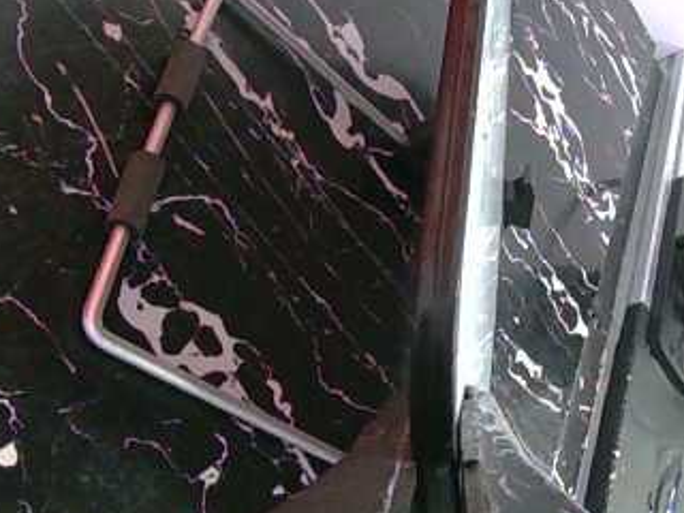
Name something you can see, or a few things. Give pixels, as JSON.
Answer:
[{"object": "bent metal wire", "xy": [135, 191]}]

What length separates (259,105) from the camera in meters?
0.31

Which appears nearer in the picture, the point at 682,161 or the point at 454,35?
the point at 454,35

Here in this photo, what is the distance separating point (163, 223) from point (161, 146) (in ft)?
0.08

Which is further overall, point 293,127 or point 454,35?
point 293,127

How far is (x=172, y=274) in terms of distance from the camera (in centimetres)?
25.6

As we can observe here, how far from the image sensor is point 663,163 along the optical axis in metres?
0.60

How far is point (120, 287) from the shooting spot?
0.795 feet

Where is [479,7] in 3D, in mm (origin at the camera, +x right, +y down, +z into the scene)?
(21, -37, 126)

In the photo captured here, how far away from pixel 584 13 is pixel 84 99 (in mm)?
448

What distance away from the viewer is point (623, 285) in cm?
49.5

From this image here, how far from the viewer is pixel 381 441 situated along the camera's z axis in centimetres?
11.7

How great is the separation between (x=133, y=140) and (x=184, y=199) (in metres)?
0.02

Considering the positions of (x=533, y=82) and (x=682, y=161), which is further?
(x=682, y=161)

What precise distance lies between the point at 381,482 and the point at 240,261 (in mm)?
183

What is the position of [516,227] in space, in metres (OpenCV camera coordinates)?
(0.089, -0.015, 0.421)

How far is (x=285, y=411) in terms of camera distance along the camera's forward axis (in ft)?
0.89

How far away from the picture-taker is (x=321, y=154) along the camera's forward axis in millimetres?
327
